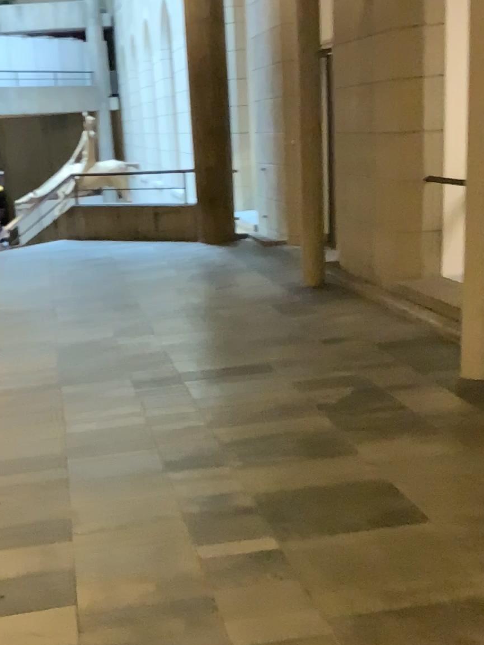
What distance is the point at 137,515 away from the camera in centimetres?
357

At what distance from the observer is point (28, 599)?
9.65ft

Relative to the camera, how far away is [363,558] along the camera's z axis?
3134 mm

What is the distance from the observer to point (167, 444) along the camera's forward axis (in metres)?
4.35

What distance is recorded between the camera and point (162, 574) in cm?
307

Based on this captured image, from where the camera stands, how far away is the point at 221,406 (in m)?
4.85

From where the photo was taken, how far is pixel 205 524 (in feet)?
11.4

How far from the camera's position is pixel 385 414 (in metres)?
4.63
